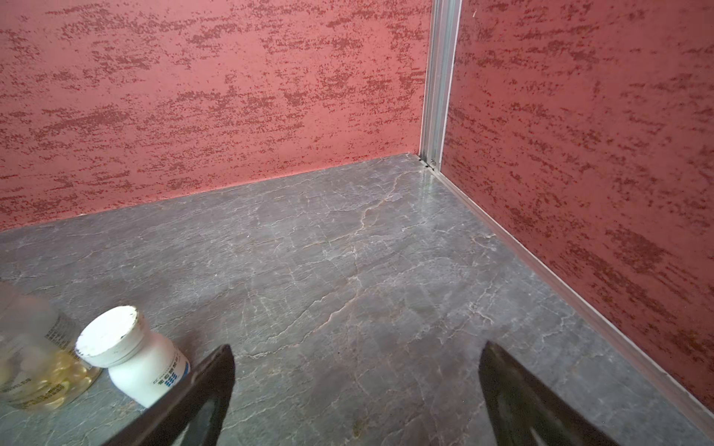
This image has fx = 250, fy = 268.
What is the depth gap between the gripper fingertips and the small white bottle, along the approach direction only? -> 4.4 centimeters.
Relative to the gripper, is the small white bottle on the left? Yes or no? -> Yes.
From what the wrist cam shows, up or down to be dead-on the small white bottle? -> Down.
